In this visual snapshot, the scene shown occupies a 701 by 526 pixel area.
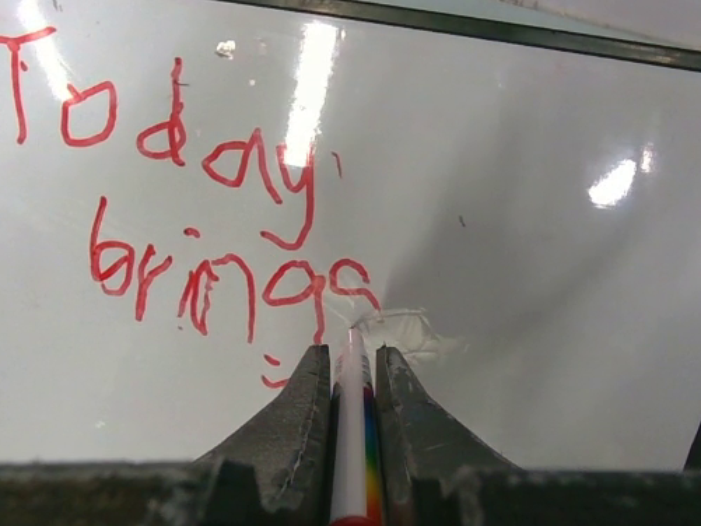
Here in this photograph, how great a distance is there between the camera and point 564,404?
8.10 inches

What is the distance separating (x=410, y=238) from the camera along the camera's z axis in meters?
0.20

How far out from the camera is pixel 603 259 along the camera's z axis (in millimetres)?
192

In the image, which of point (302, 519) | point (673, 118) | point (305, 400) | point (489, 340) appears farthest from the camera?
point (489, 340)

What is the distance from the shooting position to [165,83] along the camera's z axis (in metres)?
0.20

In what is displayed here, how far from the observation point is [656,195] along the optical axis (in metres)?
0.18

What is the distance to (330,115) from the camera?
0.638 ft

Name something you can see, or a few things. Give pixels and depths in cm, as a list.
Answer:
- red-capped white marker (354, 458): 9.1 cm

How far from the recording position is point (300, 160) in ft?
0.65

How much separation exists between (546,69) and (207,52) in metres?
0.11

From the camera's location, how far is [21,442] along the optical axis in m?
0.24

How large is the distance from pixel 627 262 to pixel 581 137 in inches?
1.68

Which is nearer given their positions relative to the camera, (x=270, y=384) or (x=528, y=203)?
(x=528, y=203)

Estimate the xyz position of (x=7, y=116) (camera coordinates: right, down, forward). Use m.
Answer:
(-0.118, -0.050, 0.210)

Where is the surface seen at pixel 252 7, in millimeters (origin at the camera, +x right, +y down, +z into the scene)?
(-30, -79, 191)

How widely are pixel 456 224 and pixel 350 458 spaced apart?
0.390 ft

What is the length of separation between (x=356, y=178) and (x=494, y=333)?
70 millimetres
